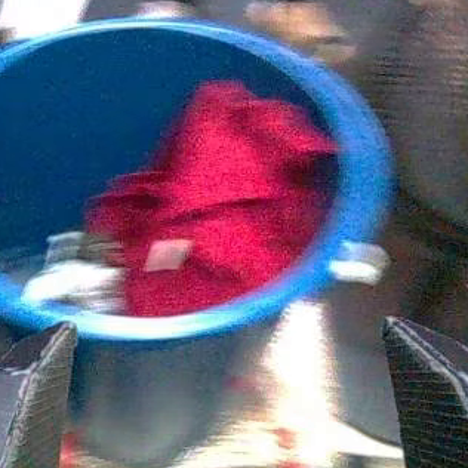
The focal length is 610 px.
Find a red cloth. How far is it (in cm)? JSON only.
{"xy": [234, 187], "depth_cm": 47.2}
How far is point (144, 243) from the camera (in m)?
0.477
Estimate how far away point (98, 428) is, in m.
0.506
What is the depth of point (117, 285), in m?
0.490
